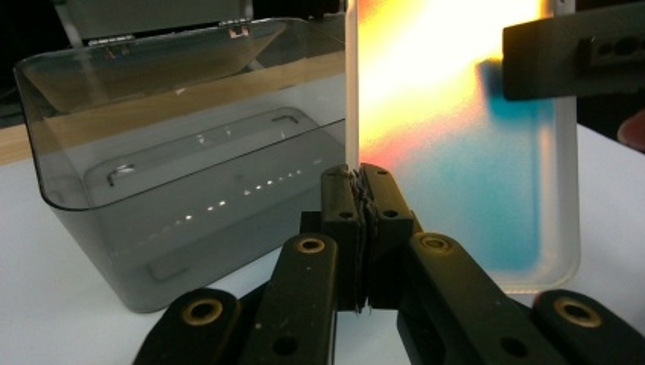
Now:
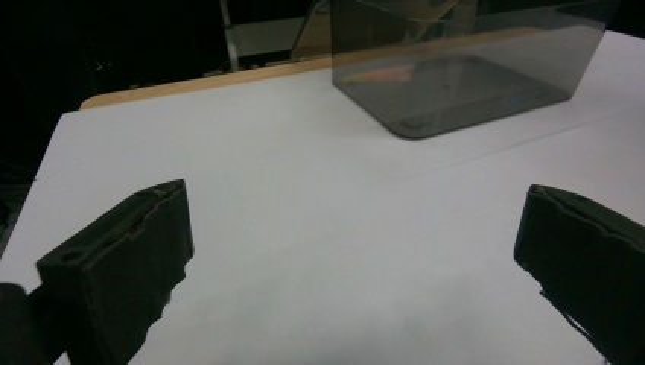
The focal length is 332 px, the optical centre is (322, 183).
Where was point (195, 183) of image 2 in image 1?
out of view
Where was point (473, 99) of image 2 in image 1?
[232, 246]
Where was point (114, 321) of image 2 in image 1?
on the gripper
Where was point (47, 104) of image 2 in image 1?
out of view
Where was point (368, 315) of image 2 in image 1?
out of view
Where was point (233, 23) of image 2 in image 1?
out of view
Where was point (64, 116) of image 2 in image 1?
out of view
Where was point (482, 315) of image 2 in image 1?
out of view
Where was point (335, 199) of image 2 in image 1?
out of view
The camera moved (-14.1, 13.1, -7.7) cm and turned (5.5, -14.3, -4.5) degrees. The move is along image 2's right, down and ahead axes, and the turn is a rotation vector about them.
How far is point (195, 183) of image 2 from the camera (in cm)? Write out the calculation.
In image 1: out of view, so can't triangulate
Estimated depth ≈ 25.3 cm
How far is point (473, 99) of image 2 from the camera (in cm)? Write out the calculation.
In image 1: (232, 246)
Lens distortion: small
With the camera's turn undone = (232, 246) rotated by (-5.5, 14.3, 4.5) degrees = (310, 273)
Disparity in y = 273 - 99 = 174 px
Pixels from centre = 273 - 183 = 90 px
Depth = (focal length * move down - pixels from centre * move ahead) / disparity = (332 * 13.1 - 90 * (-7.7)) / 174 = (4349.2 - (-693)) / 174 = 5042.2 / 174 = 29.0 cm
